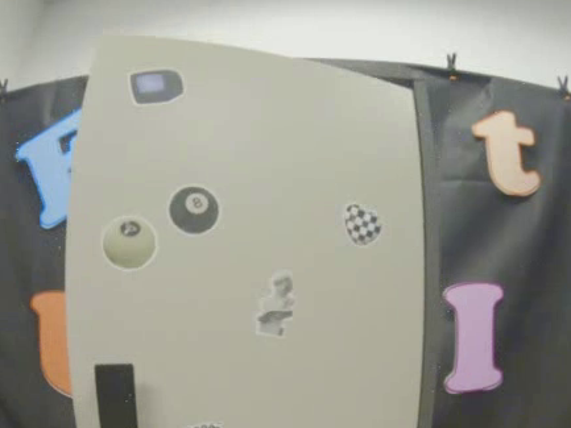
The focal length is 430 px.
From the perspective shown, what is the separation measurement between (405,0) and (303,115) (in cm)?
133.1

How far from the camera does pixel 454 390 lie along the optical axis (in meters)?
0.937

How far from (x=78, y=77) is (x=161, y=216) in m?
1.125

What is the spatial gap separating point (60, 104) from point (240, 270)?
44.11 inches

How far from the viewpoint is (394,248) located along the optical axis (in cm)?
45.7

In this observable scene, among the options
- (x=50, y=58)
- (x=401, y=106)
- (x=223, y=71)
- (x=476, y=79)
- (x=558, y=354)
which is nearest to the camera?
(x=223, y=71)

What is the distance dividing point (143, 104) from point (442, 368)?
3.132 ft

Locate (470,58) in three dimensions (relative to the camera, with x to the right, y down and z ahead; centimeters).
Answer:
(59.5, -63.4, 127.6)

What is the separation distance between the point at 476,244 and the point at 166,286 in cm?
93.3

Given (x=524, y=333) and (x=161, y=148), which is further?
(x=524, y=333)

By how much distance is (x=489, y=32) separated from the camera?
4.329ft

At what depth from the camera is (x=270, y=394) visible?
36.4 centimetres

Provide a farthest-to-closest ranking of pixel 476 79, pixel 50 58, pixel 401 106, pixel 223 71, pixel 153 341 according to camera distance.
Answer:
pixel 50 58 → pixel 476 79 → pixel 401 106 → pixel 223 71 → pixel 153 341

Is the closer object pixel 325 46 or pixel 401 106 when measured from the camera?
pixel 401 106

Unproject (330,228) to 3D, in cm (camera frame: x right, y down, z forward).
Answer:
(4.4, 1.6, 42.8)

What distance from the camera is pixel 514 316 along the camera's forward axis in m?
1.003

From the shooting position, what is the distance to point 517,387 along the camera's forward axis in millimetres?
953

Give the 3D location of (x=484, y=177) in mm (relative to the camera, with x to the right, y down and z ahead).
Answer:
(544, -143, 1116)

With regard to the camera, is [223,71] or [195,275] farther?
[223,71]

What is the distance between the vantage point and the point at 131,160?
356 millimetres

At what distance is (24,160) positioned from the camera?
1.113 m

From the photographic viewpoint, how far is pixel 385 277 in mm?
445

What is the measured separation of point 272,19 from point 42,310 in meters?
1.278
